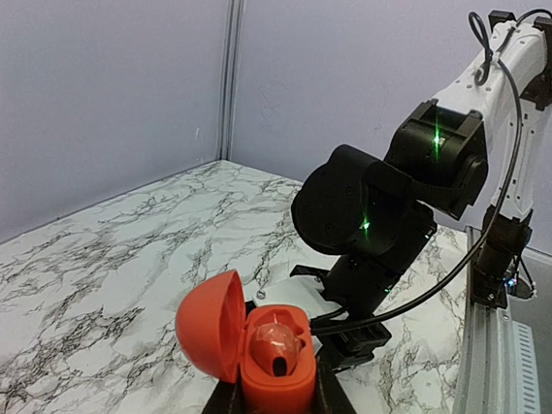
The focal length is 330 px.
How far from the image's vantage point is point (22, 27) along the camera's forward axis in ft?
1.283

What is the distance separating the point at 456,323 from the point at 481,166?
0.917 ft

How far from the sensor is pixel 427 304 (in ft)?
1.425

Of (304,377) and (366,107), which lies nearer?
(304,377)

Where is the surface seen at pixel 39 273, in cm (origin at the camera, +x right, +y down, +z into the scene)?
(-35.9, 10.1, 40.1)

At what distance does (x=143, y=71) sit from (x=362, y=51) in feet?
1.694

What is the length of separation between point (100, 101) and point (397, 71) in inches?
26.09

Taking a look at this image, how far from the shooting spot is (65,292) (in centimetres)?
37.9

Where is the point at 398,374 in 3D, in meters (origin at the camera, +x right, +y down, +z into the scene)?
(0.139, 0.190, 0.321)

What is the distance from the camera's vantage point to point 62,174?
1.854 feet

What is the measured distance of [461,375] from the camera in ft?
1.036

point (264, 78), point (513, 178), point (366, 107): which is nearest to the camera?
point (513, 178)

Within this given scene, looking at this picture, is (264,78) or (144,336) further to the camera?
(264,78)

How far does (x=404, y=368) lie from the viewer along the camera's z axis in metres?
0.328

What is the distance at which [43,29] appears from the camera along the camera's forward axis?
427 millimetres

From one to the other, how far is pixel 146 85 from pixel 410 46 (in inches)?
24.25

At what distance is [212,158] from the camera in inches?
38.71
